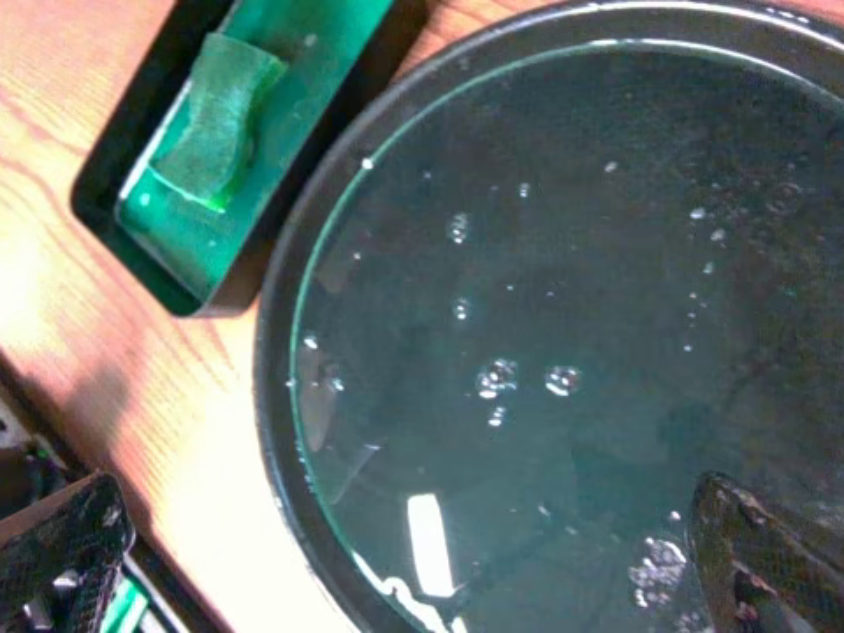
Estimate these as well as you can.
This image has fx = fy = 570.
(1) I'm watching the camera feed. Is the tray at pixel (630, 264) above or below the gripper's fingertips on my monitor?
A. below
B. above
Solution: B
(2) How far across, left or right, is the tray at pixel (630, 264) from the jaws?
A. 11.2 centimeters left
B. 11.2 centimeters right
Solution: B
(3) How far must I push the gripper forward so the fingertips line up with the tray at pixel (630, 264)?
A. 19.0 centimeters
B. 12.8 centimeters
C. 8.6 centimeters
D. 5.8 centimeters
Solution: A
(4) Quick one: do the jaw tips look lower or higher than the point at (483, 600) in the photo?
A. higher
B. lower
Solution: A
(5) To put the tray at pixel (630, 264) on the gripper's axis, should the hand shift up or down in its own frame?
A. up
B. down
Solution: B
